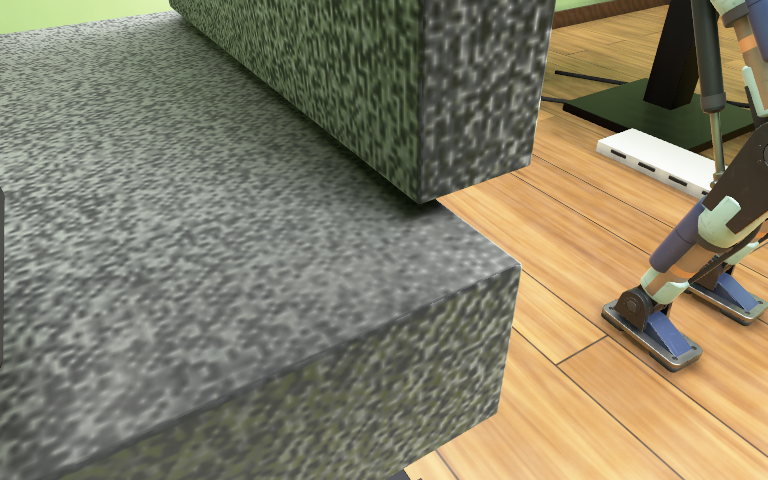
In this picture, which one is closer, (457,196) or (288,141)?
(288,141)

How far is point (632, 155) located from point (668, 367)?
0.731 metres

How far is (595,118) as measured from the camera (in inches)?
64.43

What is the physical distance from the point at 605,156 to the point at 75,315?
1.511 m

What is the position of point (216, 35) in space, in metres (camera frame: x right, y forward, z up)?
(-0.126, 0.388, 0.154)

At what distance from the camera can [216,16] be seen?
1.215ft

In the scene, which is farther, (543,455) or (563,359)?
(563,359)

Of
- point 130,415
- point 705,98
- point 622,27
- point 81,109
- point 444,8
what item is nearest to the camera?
point 130,415

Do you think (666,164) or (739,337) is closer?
(739,337)

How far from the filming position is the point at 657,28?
253.5 centimetres

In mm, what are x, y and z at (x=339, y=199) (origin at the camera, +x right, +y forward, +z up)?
(-20, 227, 18)

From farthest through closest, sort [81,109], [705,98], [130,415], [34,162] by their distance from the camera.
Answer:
1. [705,98]
2. [81,109]
3. [34,162]
4. [130,415]

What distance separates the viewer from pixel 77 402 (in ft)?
0.471

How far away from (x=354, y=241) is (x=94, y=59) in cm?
33.4

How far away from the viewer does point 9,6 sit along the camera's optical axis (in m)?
1.471

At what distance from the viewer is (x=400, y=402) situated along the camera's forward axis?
19.1 cm

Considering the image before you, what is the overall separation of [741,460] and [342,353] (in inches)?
31.89

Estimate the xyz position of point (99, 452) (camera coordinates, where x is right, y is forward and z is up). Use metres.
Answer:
(-0.072, 0.131, -0.054)

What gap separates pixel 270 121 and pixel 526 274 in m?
0.852

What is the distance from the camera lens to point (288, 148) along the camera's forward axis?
0.270 metres

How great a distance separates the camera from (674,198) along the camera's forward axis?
50.29 inches

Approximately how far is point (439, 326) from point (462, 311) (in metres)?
0.010

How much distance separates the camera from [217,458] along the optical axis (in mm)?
154
